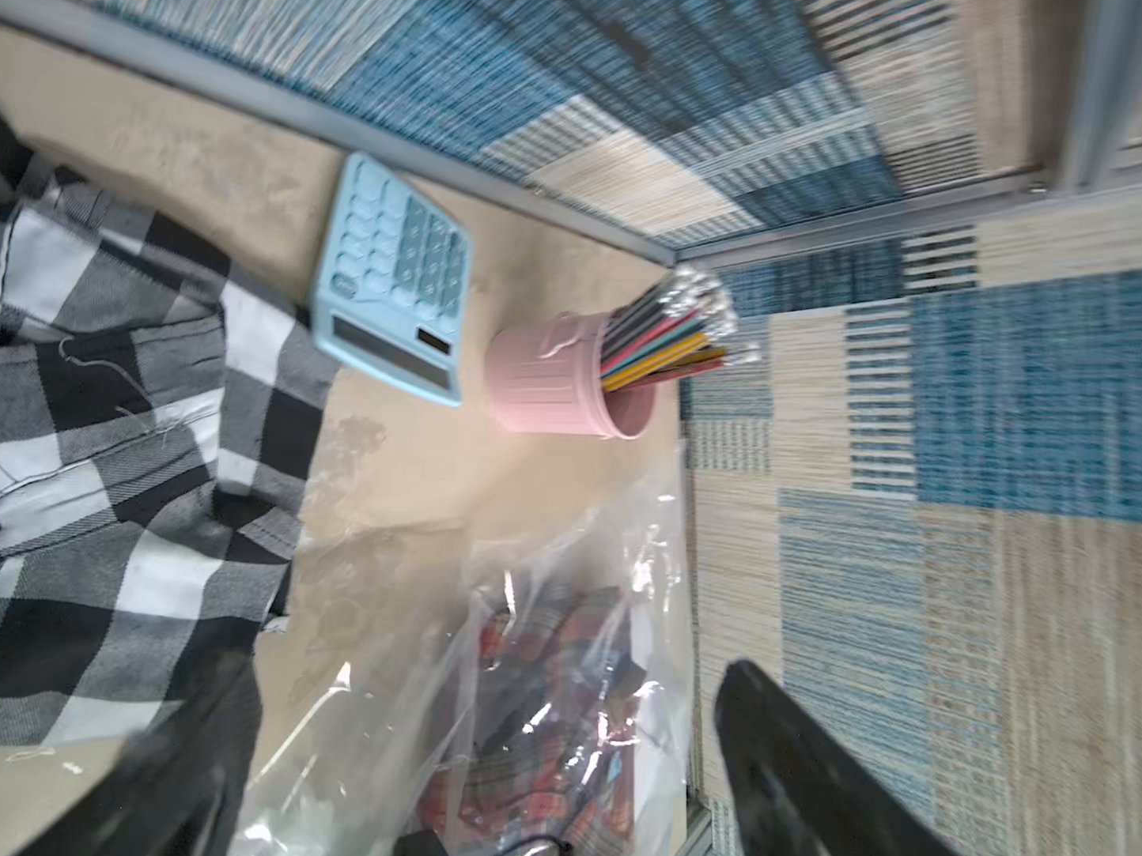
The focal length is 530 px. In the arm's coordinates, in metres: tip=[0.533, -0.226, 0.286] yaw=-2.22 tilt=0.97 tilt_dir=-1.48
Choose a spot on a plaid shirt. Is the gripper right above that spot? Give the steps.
Plaid shirt: at (43, 394)
Spot straight below the gripper: (158, 547)
Offset right in the picture ≈ -0.046 m
Offset up in the picture ≈ 0.063 m
Picture right, in the arm's axes = (cos(yaw), sin(yaw)) = (cos(-2.22), sin(-2.22)) = (-0.605, -0.797)
Picture up, in the arm's axes = (-sin(yaw), cos(yaw)) = (0.797, -0.605)
Move = offset right * picture right + offset up * picture up = -0.046 * (-0.605, -0.797) + 0.063 * (0.797, -0.605) = (0.078, -0.001) m
Goal = tip + move = (0.533, -0.226) + (0.078, -0.001) = (0.611, -0.227) m
Length of the move = sqrt(0.078^2 + (-0.001)^2) = 0.078 m
Lined up (within 0.02 m)? 0.078 >= 0.02, so no
